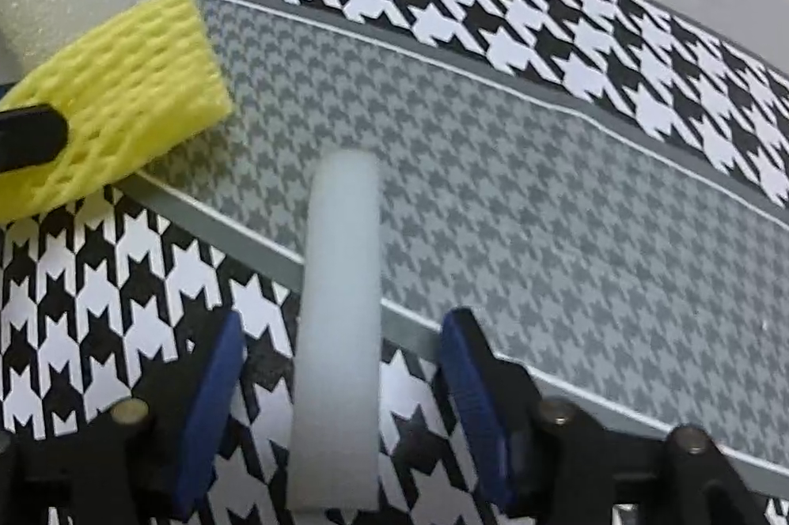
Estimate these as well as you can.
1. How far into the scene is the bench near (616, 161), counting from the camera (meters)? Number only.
0.168
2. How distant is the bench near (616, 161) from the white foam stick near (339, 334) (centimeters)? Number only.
12.6
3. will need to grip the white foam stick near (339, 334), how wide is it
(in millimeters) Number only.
23
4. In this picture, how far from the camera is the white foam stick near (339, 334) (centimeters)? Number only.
12.4
